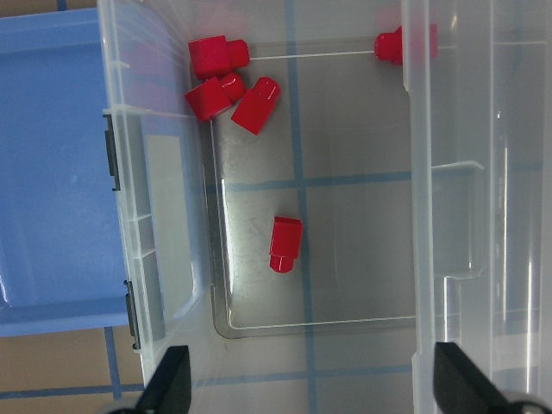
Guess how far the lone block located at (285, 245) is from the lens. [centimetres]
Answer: 41.7cm
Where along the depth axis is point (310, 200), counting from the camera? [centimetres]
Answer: 45.1cm
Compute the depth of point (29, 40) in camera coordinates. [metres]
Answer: 0.409m
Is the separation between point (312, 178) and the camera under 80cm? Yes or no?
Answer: yes
